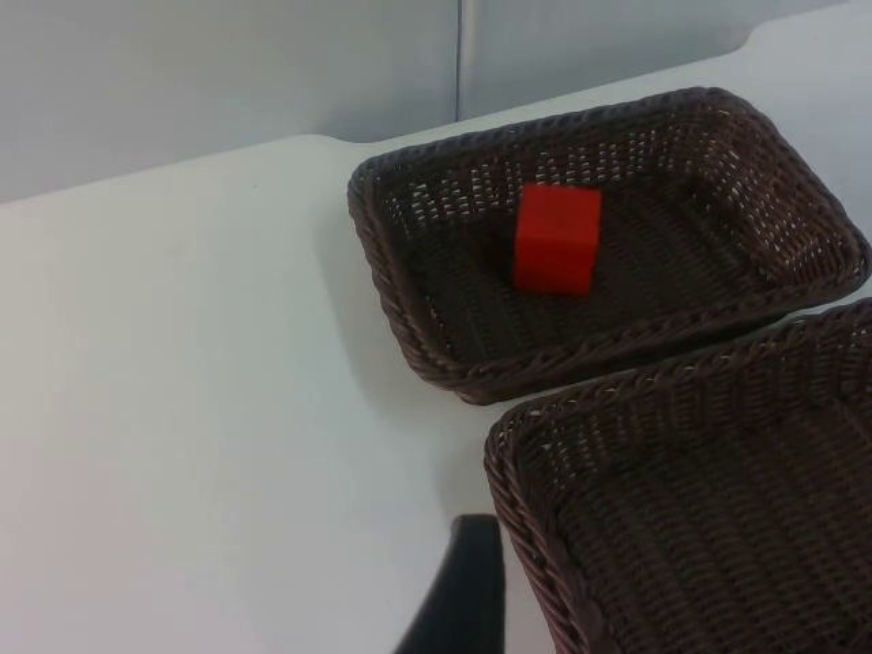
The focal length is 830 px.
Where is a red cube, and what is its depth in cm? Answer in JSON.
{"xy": [556, 239], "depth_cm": 50.8}
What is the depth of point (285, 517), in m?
0.47
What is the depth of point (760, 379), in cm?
48.1
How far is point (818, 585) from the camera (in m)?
0.44
